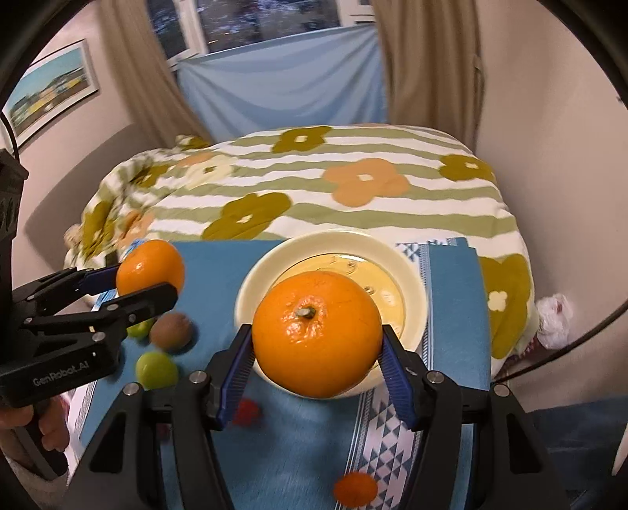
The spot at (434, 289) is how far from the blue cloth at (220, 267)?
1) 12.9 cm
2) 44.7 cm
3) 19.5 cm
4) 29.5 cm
4

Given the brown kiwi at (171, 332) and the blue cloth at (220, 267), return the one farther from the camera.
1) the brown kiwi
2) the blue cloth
2

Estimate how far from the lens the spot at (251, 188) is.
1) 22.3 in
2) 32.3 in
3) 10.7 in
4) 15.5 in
2

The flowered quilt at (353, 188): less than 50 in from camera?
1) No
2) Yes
2

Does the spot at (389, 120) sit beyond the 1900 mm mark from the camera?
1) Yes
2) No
2

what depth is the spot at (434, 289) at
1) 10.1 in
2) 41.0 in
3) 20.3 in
1

